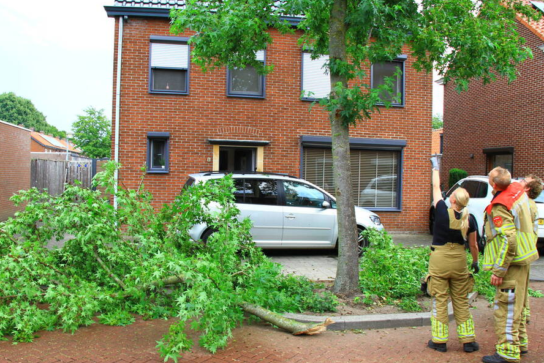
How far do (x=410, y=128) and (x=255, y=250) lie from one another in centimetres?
889

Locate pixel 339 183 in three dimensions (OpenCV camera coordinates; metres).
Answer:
(0.91, 0.03, 6.70)

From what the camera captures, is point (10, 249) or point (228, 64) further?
point (228, 64)

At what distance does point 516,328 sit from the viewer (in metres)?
4.65

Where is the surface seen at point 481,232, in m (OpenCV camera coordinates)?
(4.03, 0.99, 9.58)

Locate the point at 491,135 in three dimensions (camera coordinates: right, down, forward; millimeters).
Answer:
(8296, -1740, 18898)

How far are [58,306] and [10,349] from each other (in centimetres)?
63

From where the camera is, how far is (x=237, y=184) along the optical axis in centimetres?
962

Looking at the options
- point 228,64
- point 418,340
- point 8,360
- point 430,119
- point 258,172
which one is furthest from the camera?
point 430,119

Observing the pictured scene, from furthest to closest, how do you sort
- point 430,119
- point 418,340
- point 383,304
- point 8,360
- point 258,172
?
point 430,119, point 258,172, point 383,304, point 418,340, point 8,360

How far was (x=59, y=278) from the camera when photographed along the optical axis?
5.49 meters

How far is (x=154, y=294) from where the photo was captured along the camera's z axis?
587 centimetres

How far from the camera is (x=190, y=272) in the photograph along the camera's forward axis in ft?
15.6

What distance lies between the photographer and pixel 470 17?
7205 mm

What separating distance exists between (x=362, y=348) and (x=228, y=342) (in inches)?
53.7

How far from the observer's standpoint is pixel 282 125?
13219 mm

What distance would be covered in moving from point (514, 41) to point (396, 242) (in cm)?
572

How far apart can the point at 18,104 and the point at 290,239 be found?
60048 millimetres

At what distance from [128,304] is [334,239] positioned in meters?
5.24

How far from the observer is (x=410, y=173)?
14.0 m

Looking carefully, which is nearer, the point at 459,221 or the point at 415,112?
the point at 459,221

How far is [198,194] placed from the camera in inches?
245

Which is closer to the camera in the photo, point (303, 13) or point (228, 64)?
point (303, 13)
